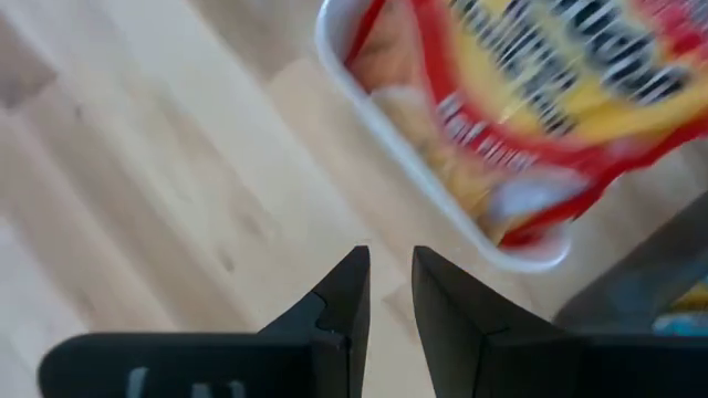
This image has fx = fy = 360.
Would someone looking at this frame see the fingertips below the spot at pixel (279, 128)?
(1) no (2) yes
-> 2
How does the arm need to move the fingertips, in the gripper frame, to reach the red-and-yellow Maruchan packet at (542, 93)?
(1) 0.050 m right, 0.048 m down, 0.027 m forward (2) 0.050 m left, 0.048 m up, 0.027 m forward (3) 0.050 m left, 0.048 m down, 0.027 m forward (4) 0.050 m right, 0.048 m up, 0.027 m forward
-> 4
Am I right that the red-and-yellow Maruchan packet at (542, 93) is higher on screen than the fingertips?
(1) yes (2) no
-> 1
